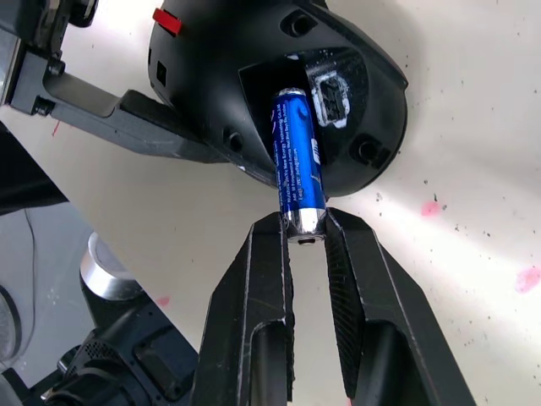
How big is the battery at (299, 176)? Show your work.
Physical size ≈ 4.7 cm
Edge pixels: (290, 89), (307, 240)
Size in the image = √((307 - 290)² + (240 - 89)²) = 152 px
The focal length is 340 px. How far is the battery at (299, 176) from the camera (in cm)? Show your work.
Distance = focal length × physical size / size in the image = 340 × 4.7 / 152 = 10.5 cm
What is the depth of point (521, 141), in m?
0.099
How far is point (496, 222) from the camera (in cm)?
10.4
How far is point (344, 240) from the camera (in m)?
0.078
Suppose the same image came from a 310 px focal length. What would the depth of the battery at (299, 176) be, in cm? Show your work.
Distance = focal length × physical size / size in the image = 310 × 4.7 / 152 = 9.6 cm
